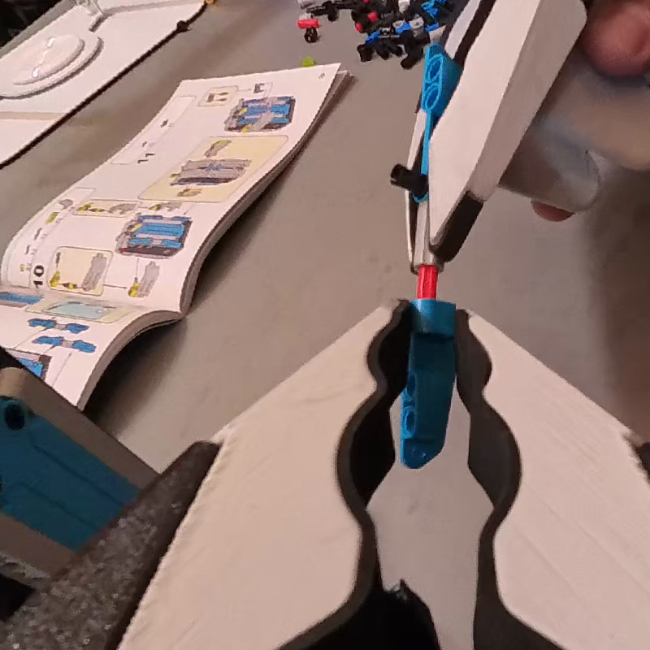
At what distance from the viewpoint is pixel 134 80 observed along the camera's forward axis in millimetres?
507

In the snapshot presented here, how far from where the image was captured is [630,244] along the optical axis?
9.30 inches

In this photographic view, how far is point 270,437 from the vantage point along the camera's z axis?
0.319ft

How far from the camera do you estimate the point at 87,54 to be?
54.9 centimetres

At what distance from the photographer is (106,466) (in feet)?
0.582

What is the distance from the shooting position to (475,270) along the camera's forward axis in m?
0.259

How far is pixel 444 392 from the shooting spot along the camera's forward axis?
14.3 centimetres

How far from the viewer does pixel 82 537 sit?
0.163 metres
